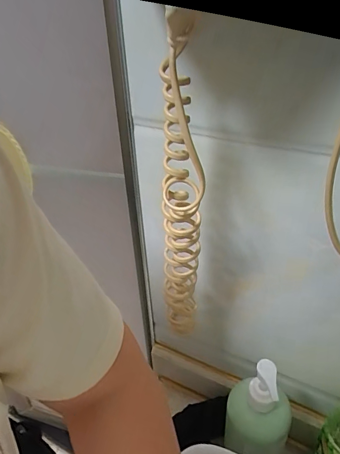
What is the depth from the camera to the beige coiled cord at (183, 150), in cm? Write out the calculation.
Edges: (177, 8), (187, 332)
Actual span parallel to the image plane ≈ 28.1 cm
Span in pixels = √((187 - 177)² + (332 - 8)²) = 324 px
Focal length ≈ 360 px
Depth = focal length × actual span / span in pixels = 360 × 28.1 / 324 = 31.2 cm
